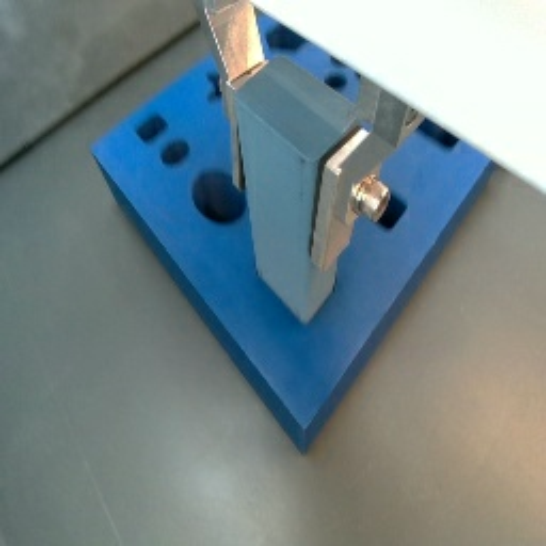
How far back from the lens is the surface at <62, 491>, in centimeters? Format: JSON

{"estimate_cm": 20.2}

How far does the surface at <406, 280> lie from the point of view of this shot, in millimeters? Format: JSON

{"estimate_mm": 188}

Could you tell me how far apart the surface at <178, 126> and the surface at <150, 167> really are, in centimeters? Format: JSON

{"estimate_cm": 3.6}

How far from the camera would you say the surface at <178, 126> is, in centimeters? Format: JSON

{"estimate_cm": 26.0}

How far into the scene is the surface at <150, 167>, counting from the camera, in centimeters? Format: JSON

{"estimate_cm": 24.3}

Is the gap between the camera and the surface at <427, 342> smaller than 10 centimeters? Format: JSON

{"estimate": false}

